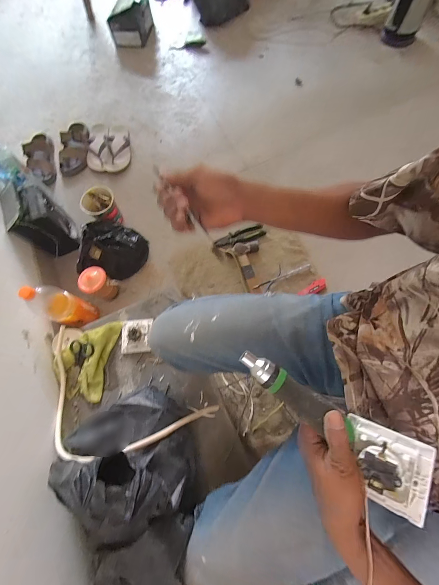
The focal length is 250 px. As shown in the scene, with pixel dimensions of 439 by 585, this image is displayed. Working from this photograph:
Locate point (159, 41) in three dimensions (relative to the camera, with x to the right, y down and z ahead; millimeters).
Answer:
(-294, -1231, 1239)

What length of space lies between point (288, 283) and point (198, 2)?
152.2 centimetres

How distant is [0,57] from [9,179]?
117.4cm

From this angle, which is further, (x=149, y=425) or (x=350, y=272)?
(x=350, y=272)

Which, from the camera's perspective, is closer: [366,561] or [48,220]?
[366,561]

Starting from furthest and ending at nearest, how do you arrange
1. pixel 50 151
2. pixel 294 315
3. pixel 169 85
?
1. pixel 169 85
2. pixel 50 151
3. pixel 294 315

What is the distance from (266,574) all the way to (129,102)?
150.0 centimetres

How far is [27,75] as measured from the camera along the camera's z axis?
1294 mm

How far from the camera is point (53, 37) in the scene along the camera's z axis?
1.297 m

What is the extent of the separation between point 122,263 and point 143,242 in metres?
0.103

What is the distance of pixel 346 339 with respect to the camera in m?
0.423

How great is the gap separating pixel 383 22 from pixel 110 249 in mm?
1560

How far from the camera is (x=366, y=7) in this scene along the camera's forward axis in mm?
1160

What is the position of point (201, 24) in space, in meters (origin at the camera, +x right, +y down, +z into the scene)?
(-0.090, -1.317, 1.242)

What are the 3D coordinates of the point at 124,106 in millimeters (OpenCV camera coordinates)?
(-401, -786, 1070)

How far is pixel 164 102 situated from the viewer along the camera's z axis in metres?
1.120

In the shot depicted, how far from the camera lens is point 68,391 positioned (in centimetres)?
65.4

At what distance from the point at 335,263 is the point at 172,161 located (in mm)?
781

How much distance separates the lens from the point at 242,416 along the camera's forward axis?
0.686 m

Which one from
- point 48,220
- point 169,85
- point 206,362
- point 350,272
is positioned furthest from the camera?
point 169,85

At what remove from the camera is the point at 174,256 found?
85.9 centimetres

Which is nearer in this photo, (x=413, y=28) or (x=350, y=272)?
(x=350, y=272)

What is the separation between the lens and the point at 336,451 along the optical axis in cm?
27.2
